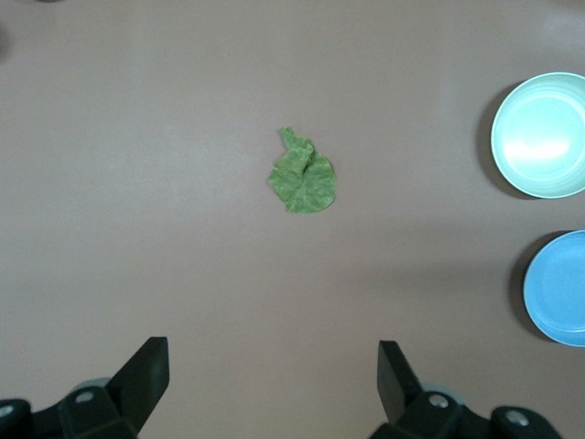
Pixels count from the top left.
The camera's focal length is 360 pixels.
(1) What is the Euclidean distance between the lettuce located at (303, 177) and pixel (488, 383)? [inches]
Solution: ~19.3 inches
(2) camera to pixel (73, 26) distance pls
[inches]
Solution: ~24.1 inches
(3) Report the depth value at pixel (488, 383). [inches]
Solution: ~24.5 inches
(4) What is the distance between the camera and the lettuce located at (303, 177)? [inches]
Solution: ~24.0 inches
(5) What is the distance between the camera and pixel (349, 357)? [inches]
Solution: ~24.9 inches
